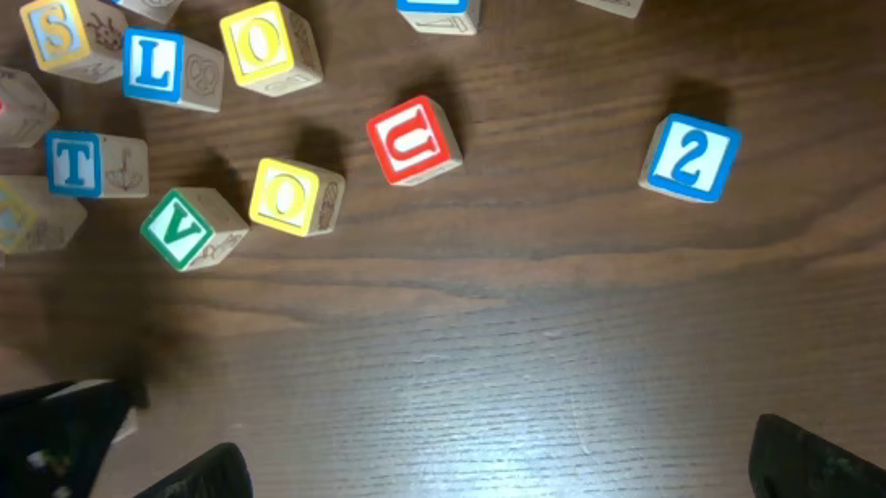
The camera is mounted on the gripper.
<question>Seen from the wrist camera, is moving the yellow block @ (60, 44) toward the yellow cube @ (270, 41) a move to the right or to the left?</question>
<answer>right</answer>
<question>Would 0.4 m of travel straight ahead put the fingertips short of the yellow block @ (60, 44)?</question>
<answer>no</answer>
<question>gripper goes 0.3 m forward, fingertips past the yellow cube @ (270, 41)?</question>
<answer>yes</answer>
